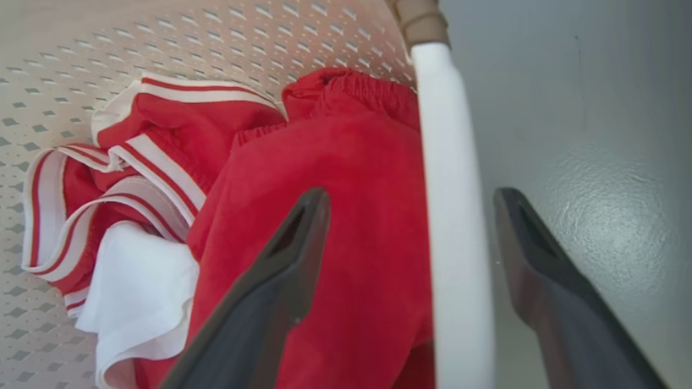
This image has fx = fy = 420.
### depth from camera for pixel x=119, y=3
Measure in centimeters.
Pixel x=119, y=3 sits about 18 cm away.

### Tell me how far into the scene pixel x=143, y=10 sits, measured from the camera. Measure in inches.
It's 7 in away.

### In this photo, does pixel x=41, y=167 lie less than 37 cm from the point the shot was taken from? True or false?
True.

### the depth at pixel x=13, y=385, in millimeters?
The camera is 221 mm from pixel x=13, y=385.

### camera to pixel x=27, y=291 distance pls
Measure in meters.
It's about 0.24 m away.

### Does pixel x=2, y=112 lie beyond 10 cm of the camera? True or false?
True.

